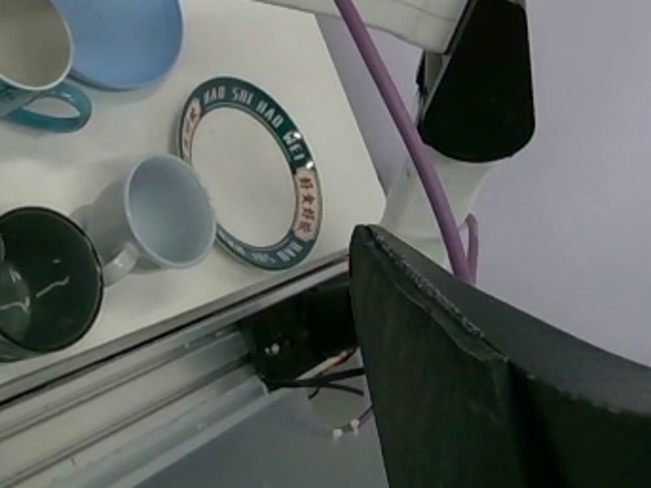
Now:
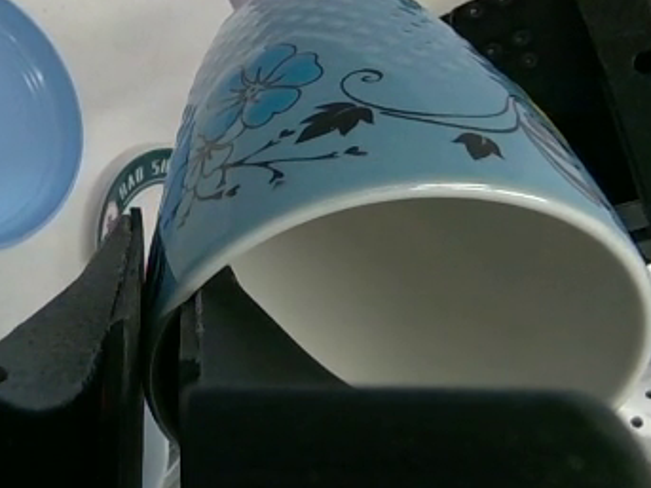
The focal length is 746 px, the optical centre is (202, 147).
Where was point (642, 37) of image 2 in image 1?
moved
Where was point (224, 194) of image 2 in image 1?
moved
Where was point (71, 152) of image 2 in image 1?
[171, 53]
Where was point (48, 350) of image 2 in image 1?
on the gripper
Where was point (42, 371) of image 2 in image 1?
on the gripper
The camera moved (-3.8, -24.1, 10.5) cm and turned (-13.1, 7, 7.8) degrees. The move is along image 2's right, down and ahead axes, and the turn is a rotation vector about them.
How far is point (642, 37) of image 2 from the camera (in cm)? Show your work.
Same point in image 1: it moved, so can't triangulate
Depth by eye ≈ 21.3 cm
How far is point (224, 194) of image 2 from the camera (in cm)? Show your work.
Same point in image 1: it moved, so can't triangulate
Depth by eye ≈ 11.1 cm
